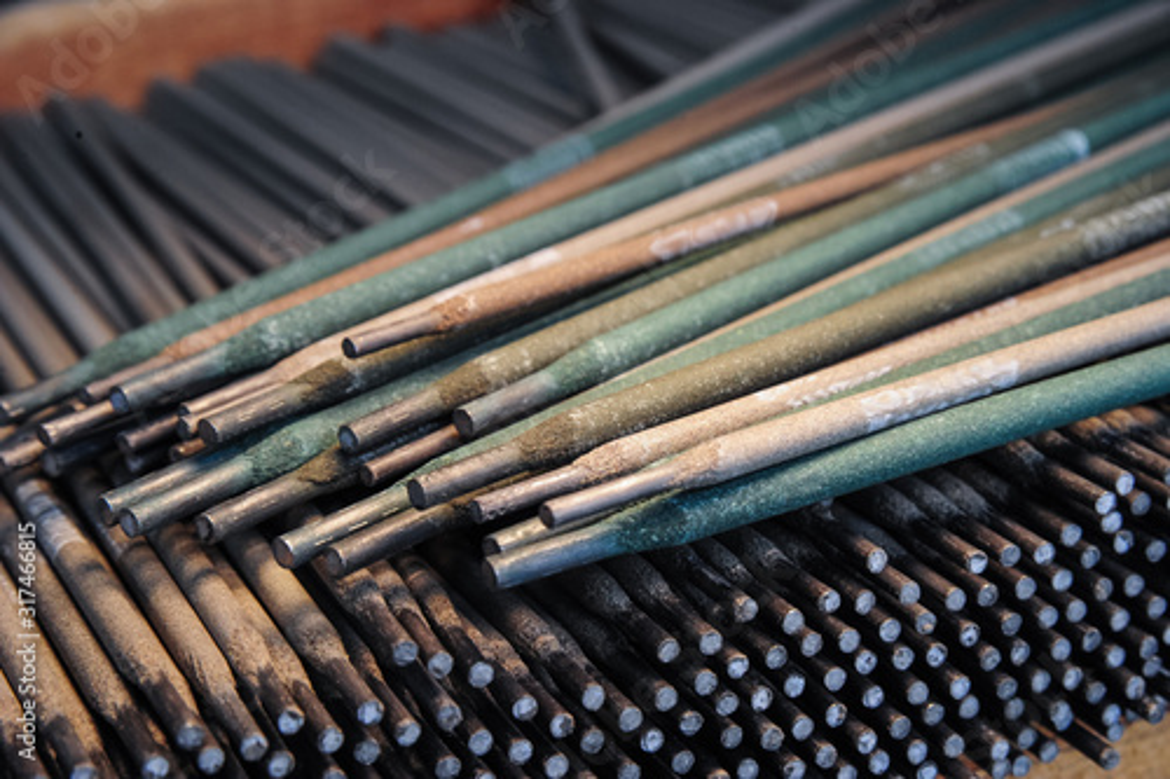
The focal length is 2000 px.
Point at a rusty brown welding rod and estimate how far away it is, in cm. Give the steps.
Position in the image: (183, 630)
Edge pixels: (76, 476), (267, 745)
Apparent span = sqrt((267 - 76)**2 + (745 - 476)**2) = 330 px
Real span ~ 5.5 cm
Depth = focal length * real span / apparent span = 2000 * 5.5 / 330 = 33.3 cm
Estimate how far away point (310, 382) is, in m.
0.36
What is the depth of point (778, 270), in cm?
38.7
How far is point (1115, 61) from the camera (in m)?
0.47
